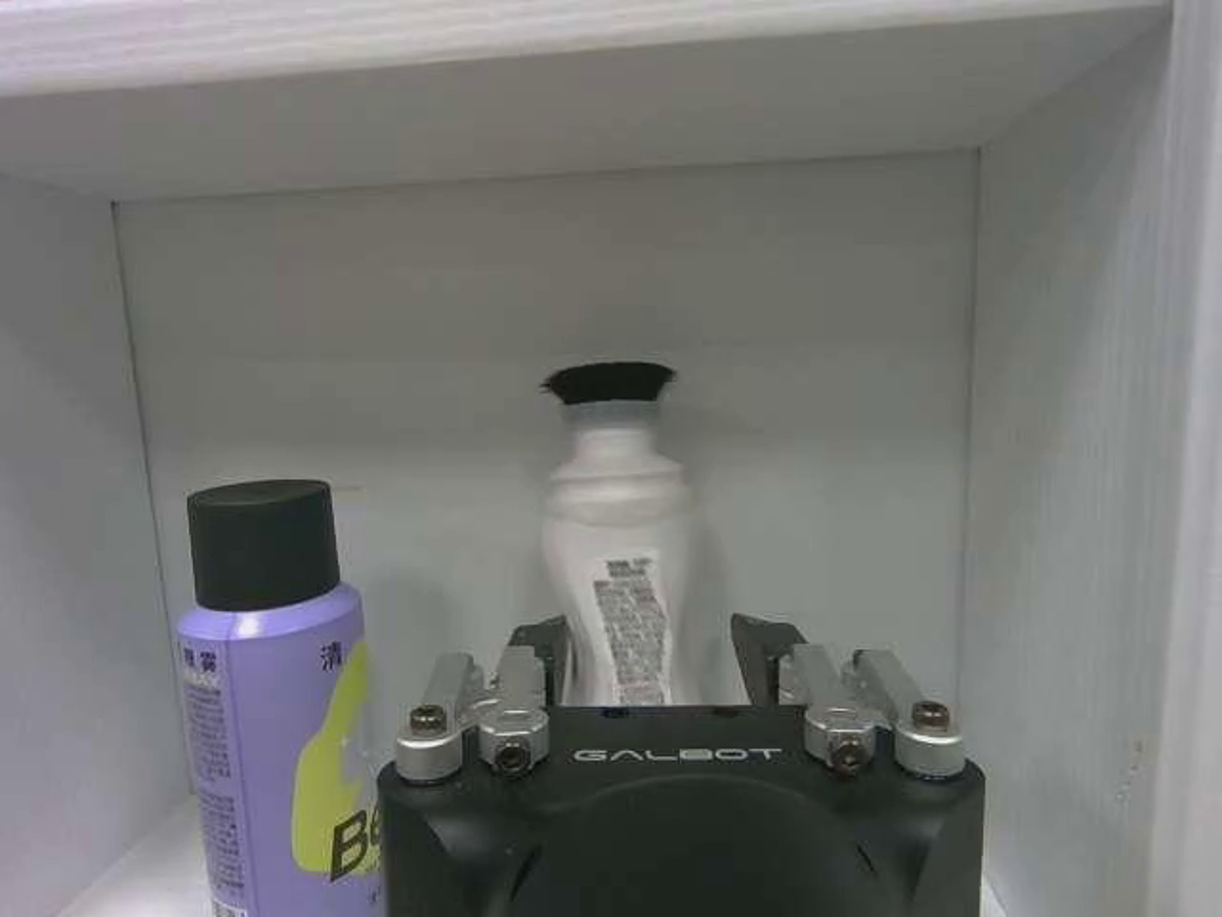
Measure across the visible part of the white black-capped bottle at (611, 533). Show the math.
True span ≈ 3.7 cm
Edge pixels: (543, 536), (690, 531)
Apparent span = √((690 − 543)² + (536 − 531)²) = 147 px
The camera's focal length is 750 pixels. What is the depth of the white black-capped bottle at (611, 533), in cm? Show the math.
Distance = focal length × true span ÷ apparent span = 750 × 3.7 ÷ 147 = 18.9 cm
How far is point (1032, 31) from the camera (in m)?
0.132
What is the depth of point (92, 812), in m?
0.220
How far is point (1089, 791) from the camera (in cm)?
16.0
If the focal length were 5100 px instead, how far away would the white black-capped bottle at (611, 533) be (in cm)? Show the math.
Distance = focal length × true span ÷ apparent span = 5100 × 3.7 ÷ 147 = 128.4 cm
